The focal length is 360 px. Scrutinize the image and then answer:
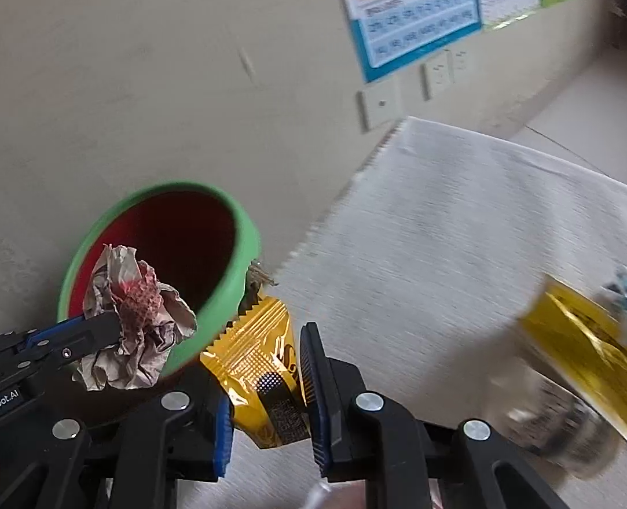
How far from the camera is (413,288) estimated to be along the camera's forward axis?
26.4 centimetres

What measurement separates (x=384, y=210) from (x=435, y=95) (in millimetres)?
527

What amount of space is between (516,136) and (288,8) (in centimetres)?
87.1

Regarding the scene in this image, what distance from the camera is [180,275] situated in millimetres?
478

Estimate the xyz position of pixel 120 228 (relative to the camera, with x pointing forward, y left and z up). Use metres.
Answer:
(0.393, 0.238, 0.032)

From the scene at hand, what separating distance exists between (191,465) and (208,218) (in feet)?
1.165

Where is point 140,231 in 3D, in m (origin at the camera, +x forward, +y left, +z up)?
(0.411, 0.217, 0.029)

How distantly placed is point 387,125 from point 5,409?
0.708 meters

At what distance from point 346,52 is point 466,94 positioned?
0.400 metres

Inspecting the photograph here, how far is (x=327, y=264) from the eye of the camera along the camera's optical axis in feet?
0.972

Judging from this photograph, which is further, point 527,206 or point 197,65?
point 197,65

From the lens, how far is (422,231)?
294mm

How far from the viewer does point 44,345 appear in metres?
0.133

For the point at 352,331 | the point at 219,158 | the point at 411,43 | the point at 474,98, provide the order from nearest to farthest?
1. the point at 352,331
2. the point at 219,158
3. the point at 411,43
4. the point at 474,98

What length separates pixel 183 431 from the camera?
0.233ft

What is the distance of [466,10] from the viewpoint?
0.591 metres

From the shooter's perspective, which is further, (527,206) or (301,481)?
(527,206)

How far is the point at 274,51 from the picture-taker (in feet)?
1.492

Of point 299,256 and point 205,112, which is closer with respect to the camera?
point 299,256

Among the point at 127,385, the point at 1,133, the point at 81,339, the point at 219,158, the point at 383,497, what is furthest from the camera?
the point at 219,158

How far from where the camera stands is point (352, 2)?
0.464m

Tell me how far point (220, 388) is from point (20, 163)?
1.514 ft

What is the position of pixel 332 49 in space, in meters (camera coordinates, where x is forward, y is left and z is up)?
(0.503, -0.040, 0.328)
